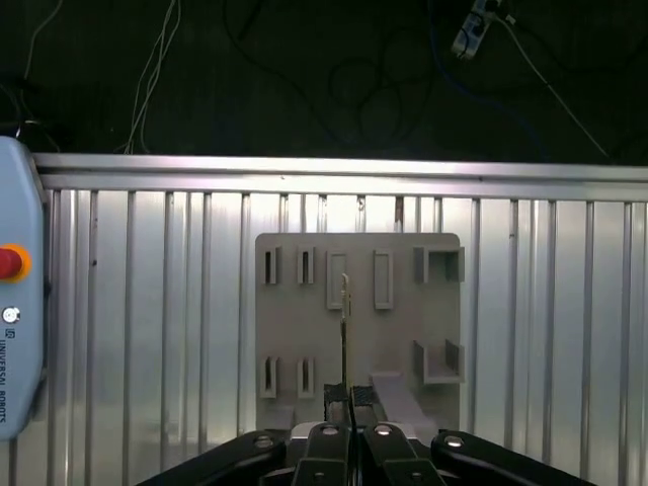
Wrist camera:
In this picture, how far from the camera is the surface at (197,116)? 1264 millimetres.
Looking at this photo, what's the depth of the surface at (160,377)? 416 millimetres.
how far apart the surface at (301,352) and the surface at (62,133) 1268 millimetres.
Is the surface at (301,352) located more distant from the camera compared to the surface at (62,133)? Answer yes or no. No.
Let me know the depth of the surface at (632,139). 1257 millimetres.
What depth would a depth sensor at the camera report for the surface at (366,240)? 407 millimetres.
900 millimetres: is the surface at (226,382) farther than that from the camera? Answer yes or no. No.
